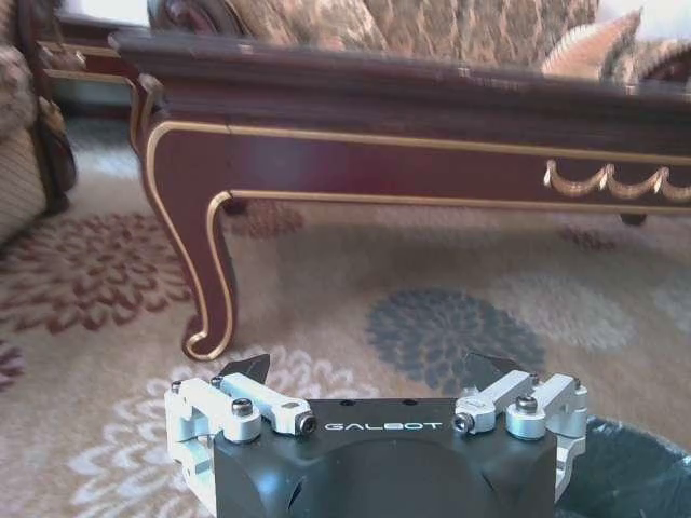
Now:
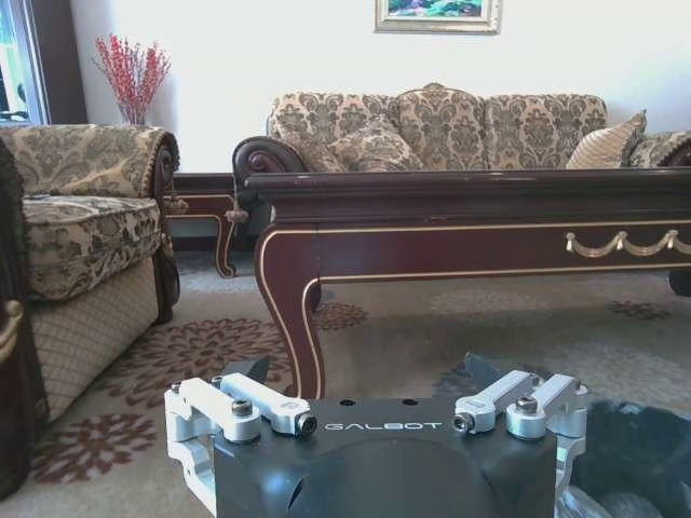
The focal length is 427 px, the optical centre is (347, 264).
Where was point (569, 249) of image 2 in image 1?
[546, 182]
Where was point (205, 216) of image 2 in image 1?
[113, 77]
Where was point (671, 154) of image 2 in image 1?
[656, 65]
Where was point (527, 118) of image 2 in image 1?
[512, 1]
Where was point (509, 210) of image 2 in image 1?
[485, 126]
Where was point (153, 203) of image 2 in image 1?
[15, 56]
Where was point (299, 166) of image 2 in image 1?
[235, 26]
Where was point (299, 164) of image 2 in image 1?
[235, 23]
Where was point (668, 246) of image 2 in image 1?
[655, 187]
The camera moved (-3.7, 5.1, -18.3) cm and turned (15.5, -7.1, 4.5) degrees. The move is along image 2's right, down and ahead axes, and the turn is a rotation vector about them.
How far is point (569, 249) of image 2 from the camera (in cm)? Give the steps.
In image 1: (546, 182)
Lens distortion: small
With the camera's turn undone = (546, 182) rotated by (-15.5, 7.1, -4.5) degrees = (607, 279)
Shift in x = 607 - 569 = 38 px
Pixels from centre = 607 - 347 = 260 px
Depth = (focal length × move right - pixels from centre × move ahead) / shift = (427 × (-3.7) - 260 × (-18.3)) / 38 = (-1579.9 - (-4758)) / 38 = 3178.1 / 38 = 83.6 cm
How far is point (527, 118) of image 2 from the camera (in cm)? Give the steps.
In image 1: (512, 1)
Lens distortion: small
With the camera's turn undone = (512, 1) rotated by (-15.5, 7.1, -4.5) degrees = (536, 119)
Shift in x = 536 - 527 = 9 px, too small to triangulate
Depth ≈ 252.2 cm
